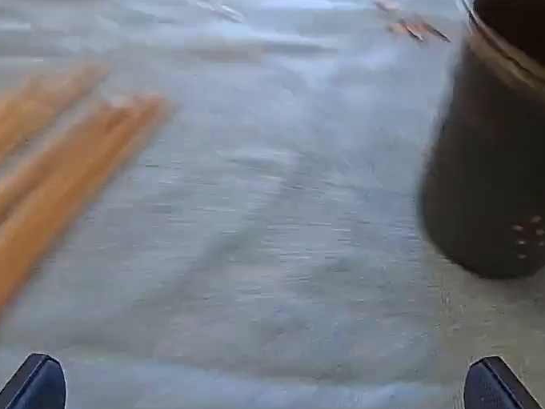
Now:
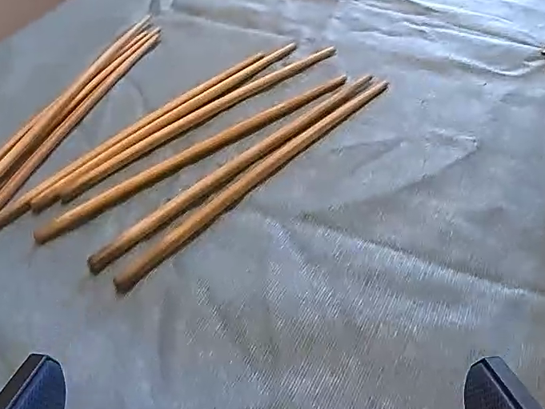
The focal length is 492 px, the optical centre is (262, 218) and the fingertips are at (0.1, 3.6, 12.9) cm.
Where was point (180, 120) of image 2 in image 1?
out of view
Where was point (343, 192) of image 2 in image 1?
[119, 288]
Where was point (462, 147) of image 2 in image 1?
[279, 172]
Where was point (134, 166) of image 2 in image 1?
out of view
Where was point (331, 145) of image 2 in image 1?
[97, 214]
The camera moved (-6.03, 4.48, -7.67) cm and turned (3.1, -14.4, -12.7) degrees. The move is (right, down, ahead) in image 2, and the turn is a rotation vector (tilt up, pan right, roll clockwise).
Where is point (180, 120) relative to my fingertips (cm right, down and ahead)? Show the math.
In image 1: out of view, so can't triangulate
Depth ≈ 31.4 cm
Right of the camera ≈ -5.4 cm
Down from the camera ≈ -6.4 cm
From the fingertips = (right, down, depth) − fingertips = (-5.4, -6.4, 31.4) − (0.1, 3.6, 12.9) = (-5.5, -10.0, 18.5) cm
Is that point where the fingertips would close? no
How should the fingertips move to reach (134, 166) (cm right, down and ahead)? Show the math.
In image 1: out of view, so can't triangulate
Depth ≈ 29.6 cm
Right of the camera ≈ -7.9 cm
Down from the camera ≈ -3.2 cm
From the fingertips = (right, down, depth) − fingertips = (-7.9, -3.2, 29.6) − (0.1, 3.6, 12.9) = (-8.0, -6.8, 16.7) cm
Is that point where the fingertips would close? no
